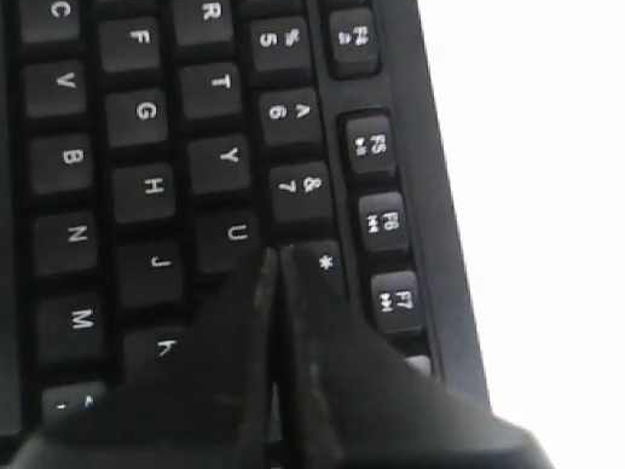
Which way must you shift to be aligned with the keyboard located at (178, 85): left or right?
Left.
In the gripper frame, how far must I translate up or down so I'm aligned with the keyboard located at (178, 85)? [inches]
1.5in up.
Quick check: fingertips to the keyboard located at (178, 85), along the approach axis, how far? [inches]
Approximately 1.9in.
